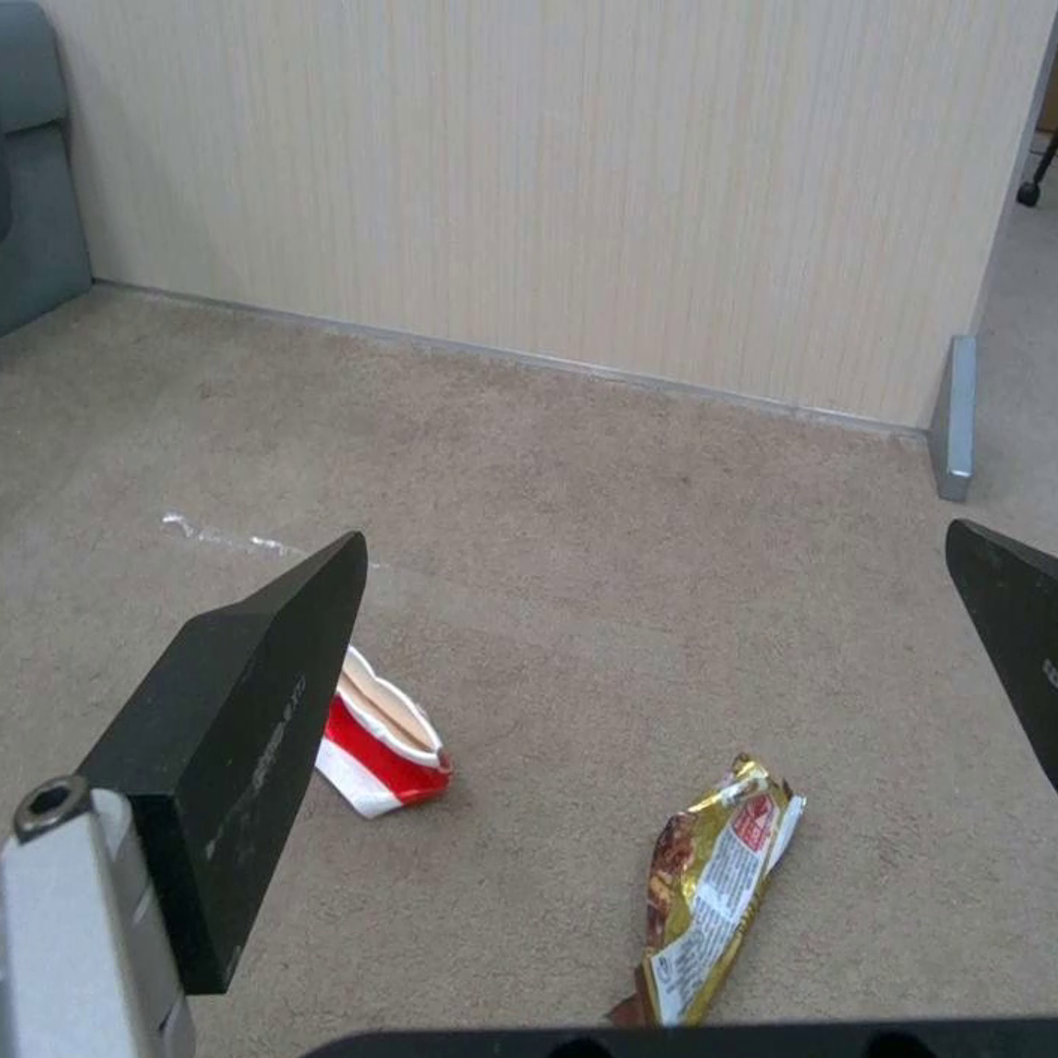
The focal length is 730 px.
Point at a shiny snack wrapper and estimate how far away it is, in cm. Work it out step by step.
Location: (711, 888)
Endpoints: (647, 873), (751, 922)
Apparent size = sqrt((751 - 647)^2 + (922 - 873)^2) = 115 px
Physical size: about 7.3 cm
Depth = focal length * physical size / apparent size = 730 * 7.3 / 115 = 46.3 cm
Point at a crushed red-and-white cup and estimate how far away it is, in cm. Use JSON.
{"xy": [374, 738], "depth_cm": 47.7}
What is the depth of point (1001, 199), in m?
0.881
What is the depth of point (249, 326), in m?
1.057
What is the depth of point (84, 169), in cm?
105.9
